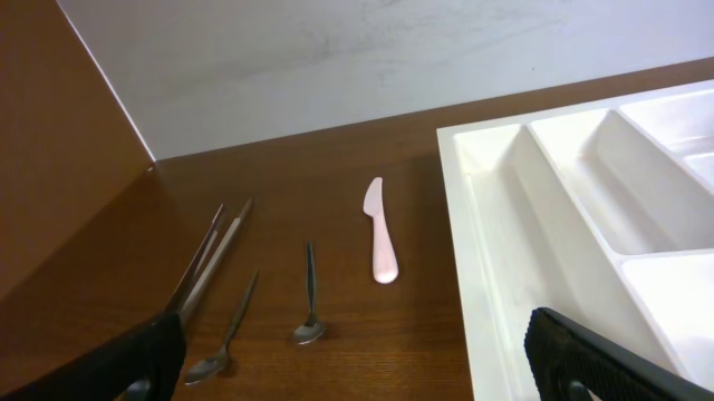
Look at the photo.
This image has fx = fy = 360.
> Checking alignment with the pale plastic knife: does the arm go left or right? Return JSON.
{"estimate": "right"}
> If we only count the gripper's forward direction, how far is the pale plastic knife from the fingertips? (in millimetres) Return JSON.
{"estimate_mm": 189}
